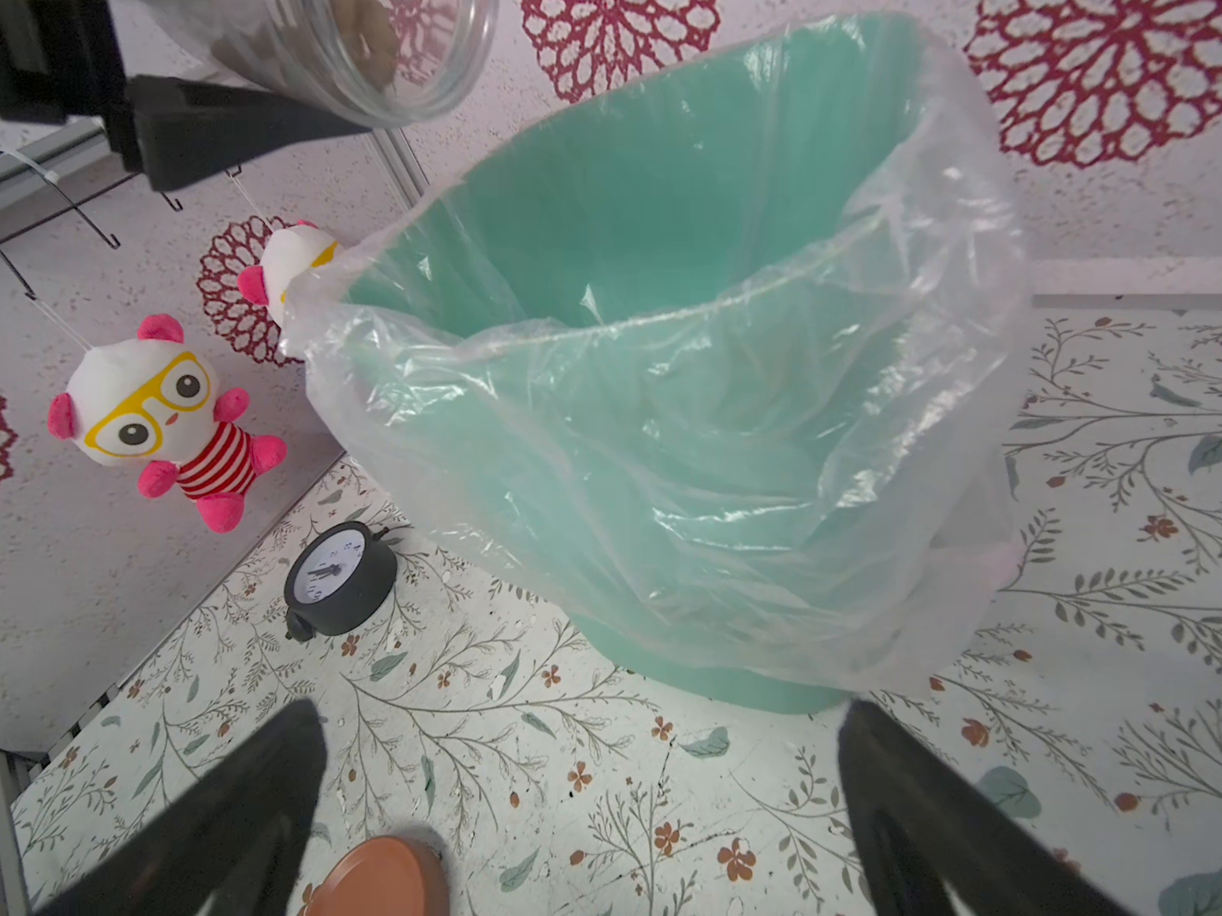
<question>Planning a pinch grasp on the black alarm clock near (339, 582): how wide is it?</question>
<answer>Close to 0.097 metres.</answer>
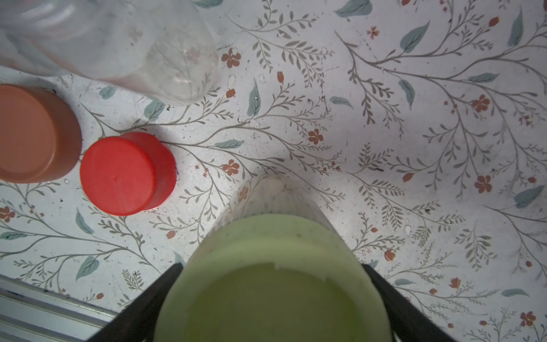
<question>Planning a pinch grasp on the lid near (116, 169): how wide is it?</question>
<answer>Close to 0.063 metres.</answer>
